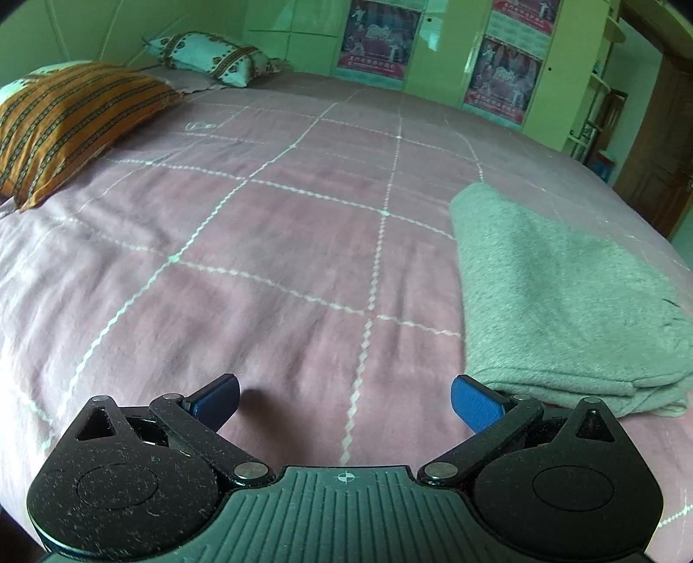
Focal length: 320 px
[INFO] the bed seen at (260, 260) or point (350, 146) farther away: point (350, 146)
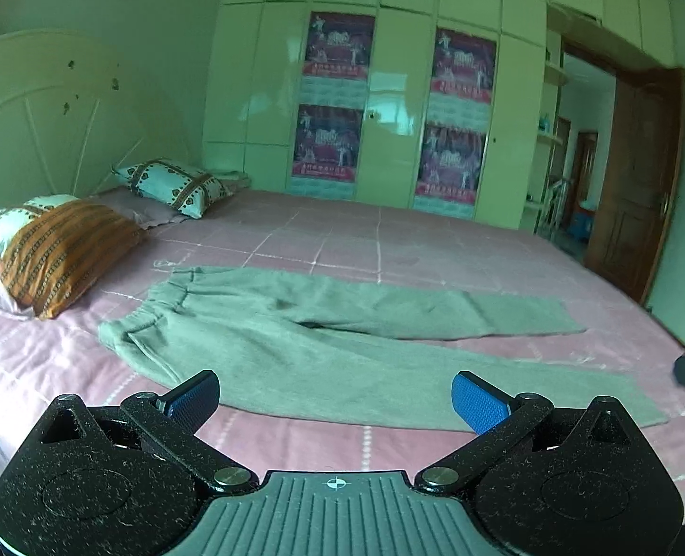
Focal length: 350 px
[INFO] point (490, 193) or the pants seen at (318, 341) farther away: point (490, 193)
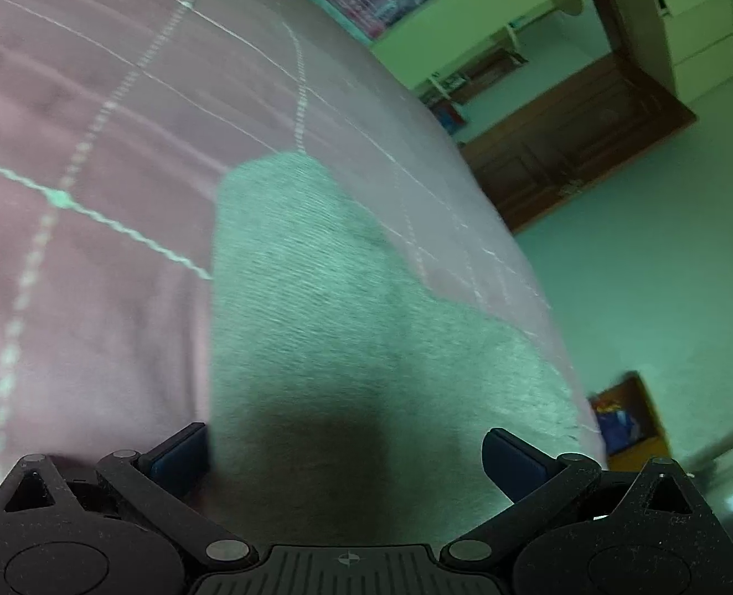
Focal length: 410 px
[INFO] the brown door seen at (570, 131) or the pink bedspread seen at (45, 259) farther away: the brown door
